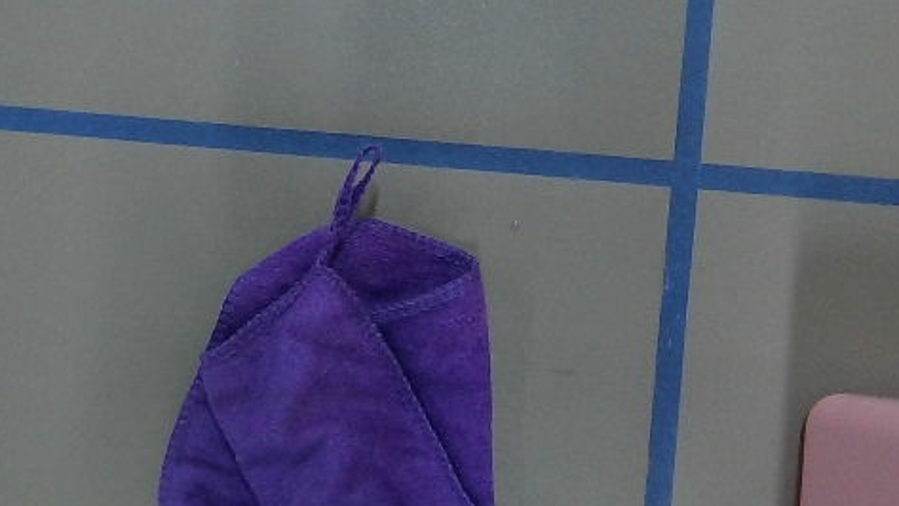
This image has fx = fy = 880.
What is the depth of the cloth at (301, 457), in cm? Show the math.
Physical span ≈ 12.9 cm
Opposite edges: (159, 490), (489, 414)
Span in the image = √((489 - 159)² + (490 - 414)²) = 339 px
Depth = focal length × physical span / span in the image = 880 × 12.9 / 339 = 33.5 cm
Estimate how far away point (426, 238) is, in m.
0.335
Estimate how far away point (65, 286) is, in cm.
35.1
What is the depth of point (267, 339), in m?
0.328
